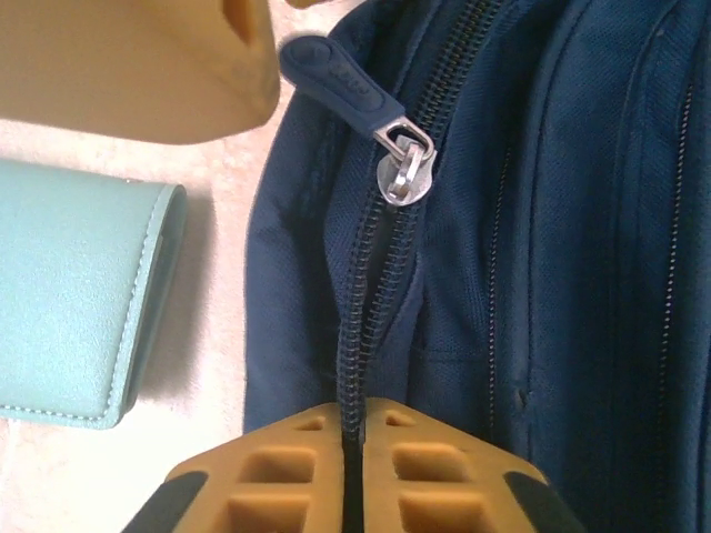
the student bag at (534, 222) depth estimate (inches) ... 4.1
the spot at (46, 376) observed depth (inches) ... 4.8
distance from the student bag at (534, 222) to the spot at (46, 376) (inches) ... 5.4
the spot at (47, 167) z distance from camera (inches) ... 5.6
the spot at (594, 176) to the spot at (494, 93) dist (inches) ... 1.3
